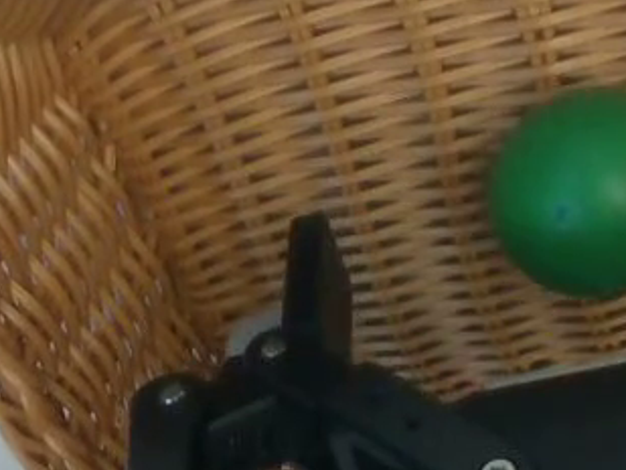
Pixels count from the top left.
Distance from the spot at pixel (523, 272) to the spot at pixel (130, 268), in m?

0.096

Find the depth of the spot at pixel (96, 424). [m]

0.292

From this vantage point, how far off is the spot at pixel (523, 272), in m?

0.278

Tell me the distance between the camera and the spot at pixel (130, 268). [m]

0.305

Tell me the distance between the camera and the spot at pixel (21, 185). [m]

0.277

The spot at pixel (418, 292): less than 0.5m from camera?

Yep

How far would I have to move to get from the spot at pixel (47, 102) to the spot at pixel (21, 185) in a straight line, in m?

0.021

